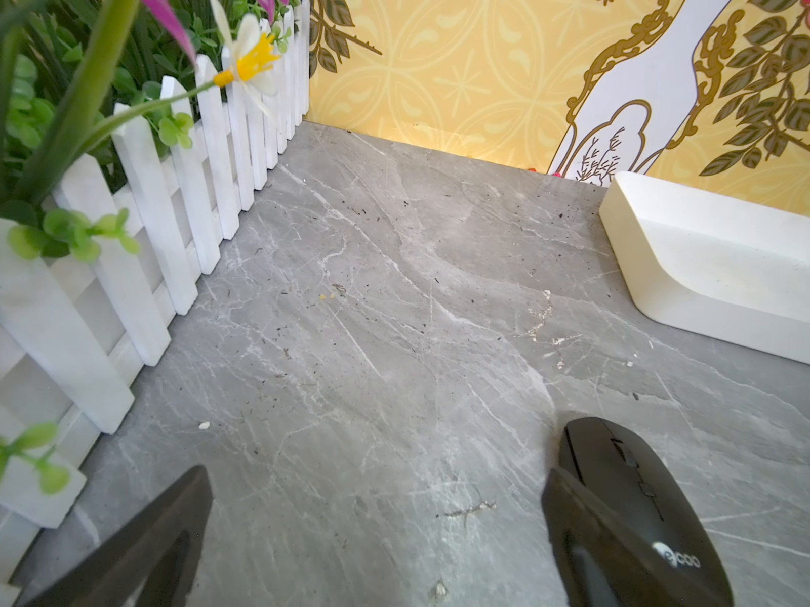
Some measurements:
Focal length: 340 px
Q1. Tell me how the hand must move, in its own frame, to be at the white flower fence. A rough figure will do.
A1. Left by 11 centimeters, up by 2 centimeters and forward by 4 centimeters.

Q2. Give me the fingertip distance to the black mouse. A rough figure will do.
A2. 15 centimeters.

